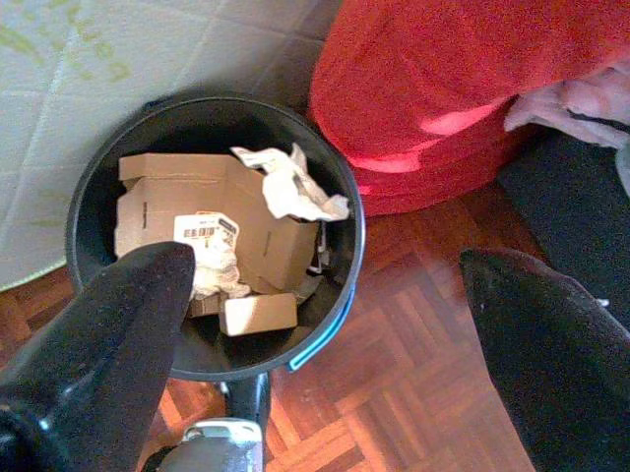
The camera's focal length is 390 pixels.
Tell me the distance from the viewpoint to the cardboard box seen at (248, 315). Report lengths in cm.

The camera is 44.9 cm from the cardboard box seen at (248, 315).

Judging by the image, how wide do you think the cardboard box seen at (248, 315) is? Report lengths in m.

Around 0.041 m, I'd say.

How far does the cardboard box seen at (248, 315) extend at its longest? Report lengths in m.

Maybe 0.088 m.

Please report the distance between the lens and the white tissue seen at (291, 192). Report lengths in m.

Roughly 0.432 m from the viewpoint.

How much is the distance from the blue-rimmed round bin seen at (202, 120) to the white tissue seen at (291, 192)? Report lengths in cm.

Around 13.4 cm.

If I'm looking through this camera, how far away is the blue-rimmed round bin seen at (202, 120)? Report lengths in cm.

I'd estimate 44.8 cm.

